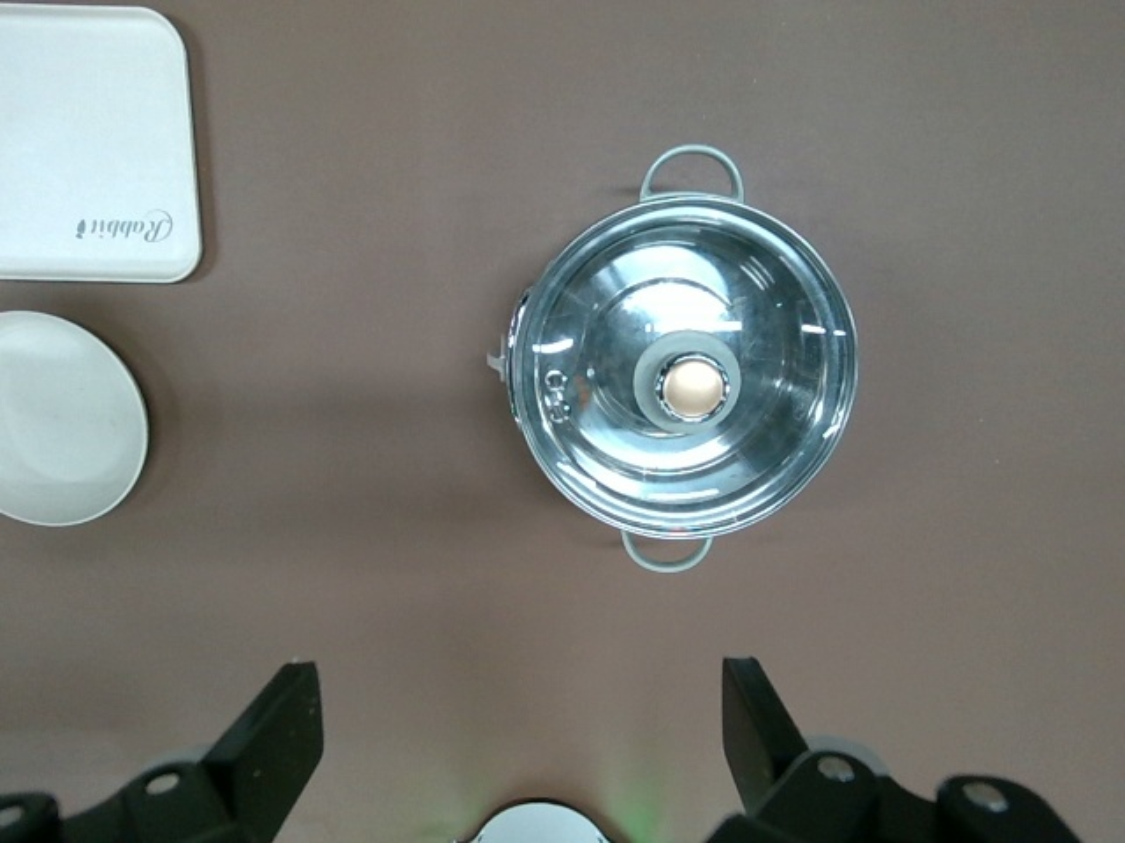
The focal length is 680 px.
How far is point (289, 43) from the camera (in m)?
0.56
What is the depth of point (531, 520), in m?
0.64
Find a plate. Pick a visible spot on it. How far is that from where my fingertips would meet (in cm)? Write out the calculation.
Where the fingertips would meet: pixel (522, 671), depth ≈ 16.4 cm
Plate: pixel (72, 404), depth ≈ 62.7 cm
Forward = object depth - fingertip depth = 62.7 - 16.4 = 46.3 cm
Right of the fingertips ≈ -44.9 cm
Down from the fingertips ≈ -7.8 cm
Total distance = √(forward² + right² + down²) = √(46.3² + (-44.9)² + (-7.8)²) = 65.0 cm
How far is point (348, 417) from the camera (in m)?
0.63
